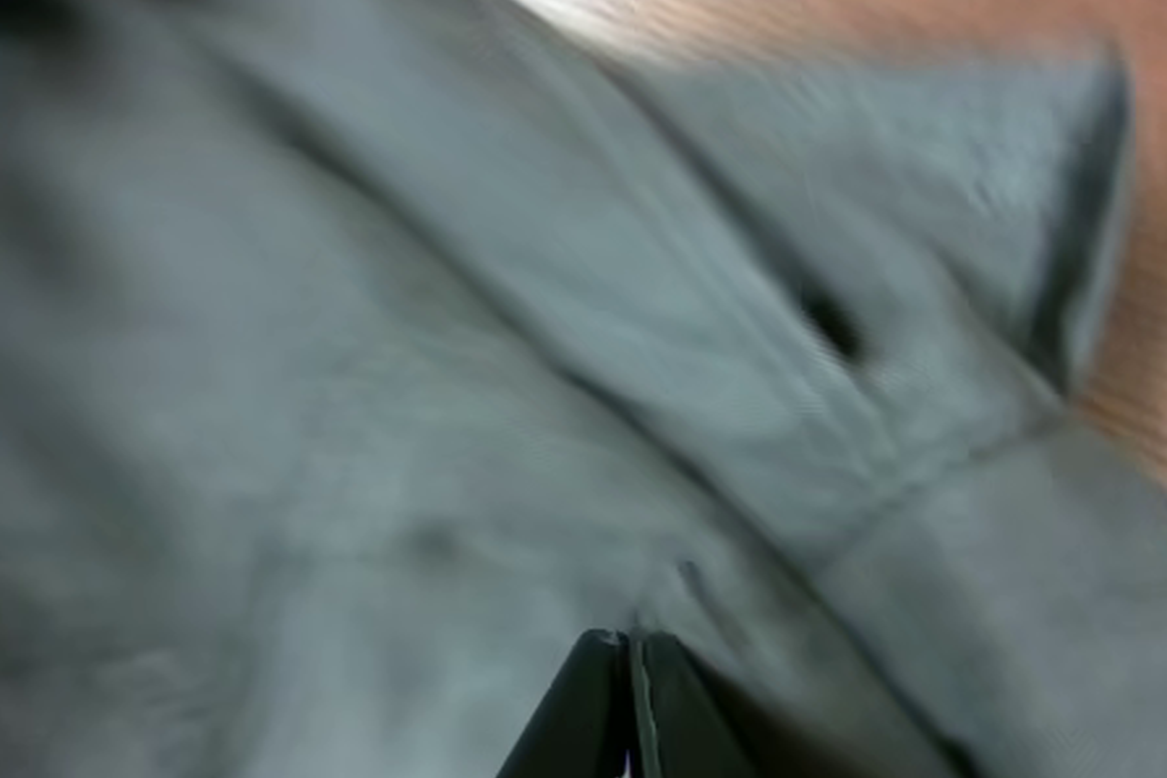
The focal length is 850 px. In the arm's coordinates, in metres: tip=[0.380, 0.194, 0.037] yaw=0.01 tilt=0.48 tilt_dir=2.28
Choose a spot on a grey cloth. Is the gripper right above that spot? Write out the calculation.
Grey cloth: at (400, 345)
Going straight down, the gripper lands at: (713, 562)
Gap right in the picture: about -0.060 m
Gap up in the picture: about 0.033 m
Picture right, in the arm's axes = (cos(yaw), sin(yaw)) = (cos(0.01), sin(0.01)) = (1.000, 0.010)
Picture up, in the arm's axes = (-sin(yaw), cos(yaw)) = (-0.010, 1.000)
Move = gap right * picture right + gap up * picture up = -0.060 * (1.000, 0.010) + 0.033 * (-0.010, 1.000) = (-0.060, 0.032) m
New position = tip + move = (0.380, 0.194) + (-0.060, 0.032) = (0.320, 0.226) m
Length of the move = sqrt((-0.060)^2 + 0.032^2) = 0.068 m
Lined up (within 0.02 m)? 0.068 >= 0.02, so no
